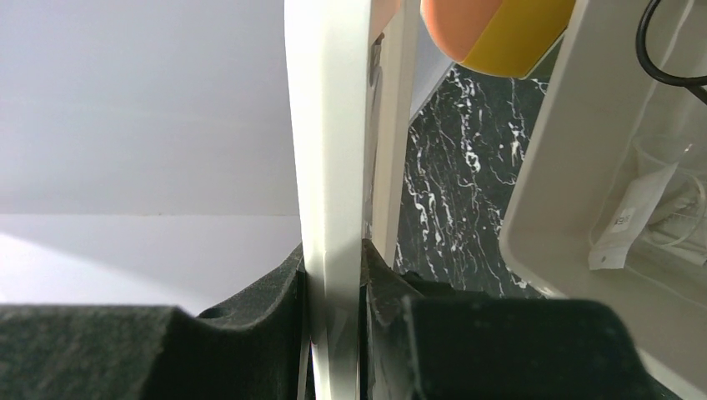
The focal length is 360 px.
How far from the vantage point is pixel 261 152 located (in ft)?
2.69

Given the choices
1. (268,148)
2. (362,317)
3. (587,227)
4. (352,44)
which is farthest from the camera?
(268,148)

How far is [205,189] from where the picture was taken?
0.91 meters

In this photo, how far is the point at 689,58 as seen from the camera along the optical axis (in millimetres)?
309

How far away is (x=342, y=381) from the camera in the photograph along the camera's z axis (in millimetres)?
115

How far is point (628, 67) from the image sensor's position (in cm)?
29.9

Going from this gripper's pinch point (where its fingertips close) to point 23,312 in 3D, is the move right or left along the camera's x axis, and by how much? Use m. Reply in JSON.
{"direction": "left", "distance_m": 0.023}

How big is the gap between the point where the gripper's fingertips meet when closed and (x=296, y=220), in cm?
97.7

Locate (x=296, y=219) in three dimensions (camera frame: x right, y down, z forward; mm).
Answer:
(-178, 49, 1113)

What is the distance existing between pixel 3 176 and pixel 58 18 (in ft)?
1.51

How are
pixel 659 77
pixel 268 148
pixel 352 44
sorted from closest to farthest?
1. pixel 352 44
2. pixel 659 77
3. pixel 268 148

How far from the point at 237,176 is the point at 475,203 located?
576 mm

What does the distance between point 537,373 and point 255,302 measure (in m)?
0.06

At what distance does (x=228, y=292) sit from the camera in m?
0.94

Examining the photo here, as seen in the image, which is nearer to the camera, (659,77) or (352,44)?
(352,44)

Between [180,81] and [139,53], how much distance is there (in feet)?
0.24

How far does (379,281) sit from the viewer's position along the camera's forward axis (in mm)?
96

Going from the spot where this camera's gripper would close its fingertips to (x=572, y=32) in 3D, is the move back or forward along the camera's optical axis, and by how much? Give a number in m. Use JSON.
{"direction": "forward", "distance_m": 0.126}

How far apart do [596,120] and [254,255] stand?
0.88 metres

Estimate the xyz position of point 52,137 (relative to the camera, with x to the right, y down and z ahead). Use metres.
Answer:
(-0.570, -0.126, 0.676)

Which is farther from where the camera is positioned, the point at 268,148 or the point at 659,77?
the point at 268,148

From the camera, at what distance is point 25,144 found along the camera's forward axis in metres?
0.68

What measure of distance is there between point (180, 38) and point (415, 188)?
1.614 feet

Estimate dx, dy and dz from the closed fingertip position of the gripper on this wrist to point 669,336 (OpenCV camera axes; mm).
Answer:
(228, 75, 101)

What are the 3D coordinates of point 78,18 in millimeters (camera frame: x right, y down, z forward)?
(-380, -255, 493)

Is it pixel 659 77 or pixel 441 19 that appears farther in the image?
pixel 441 19

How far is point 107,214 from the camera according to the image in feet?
3.06
